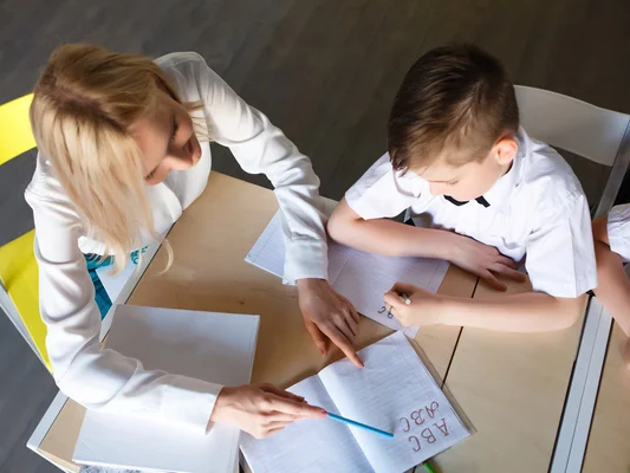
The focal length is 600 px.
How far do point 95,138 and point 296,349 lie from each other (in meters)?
0.48

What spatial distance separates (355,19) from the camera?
8.50ft

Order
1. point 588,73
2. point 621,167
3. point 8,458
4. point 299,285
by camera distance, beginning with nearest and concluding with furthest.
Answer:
1. point 299,285
2. point 621,167
3. point 8,458
4. point 588,73

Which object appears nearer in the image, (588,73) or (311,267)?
(311,267)

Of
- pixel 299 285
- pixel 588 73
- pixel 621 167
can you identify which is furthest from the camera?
pixel 588 73

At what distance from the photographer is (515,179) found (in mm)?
1080

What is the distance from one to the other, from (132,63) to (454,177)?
21.5 inches

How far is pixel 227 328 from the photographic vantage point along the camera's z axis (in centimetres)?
104

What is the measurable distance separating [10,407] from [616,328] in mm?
1584

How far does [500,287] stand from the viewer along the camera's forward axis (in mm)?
1121

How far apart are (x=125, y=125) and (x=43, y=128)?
0.42 feet

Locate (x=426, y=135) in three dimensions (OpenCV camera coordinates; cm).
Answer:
(17, -16, 94)

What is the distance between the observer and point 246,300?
1107 millimetres

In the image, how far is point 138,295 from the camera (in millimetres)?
1107

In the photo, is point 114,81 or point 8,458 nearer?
point 114,81

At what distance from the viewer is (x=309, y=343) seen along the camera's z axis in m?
1.06

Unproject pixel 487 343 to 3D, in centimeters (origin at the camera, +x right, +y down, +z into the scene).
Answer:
(30, 19, 105)

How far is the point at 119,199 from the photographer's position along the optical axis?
99cm

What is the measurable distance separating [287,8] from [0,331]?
172cm

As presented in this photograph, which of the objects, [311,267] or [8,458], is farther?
[8,458]

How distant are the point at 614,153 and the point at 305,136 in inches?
45.0

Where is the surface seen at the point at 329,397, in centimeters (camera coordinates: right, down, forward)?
(2, 27, 99)

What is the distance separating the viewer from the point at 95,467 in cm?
93
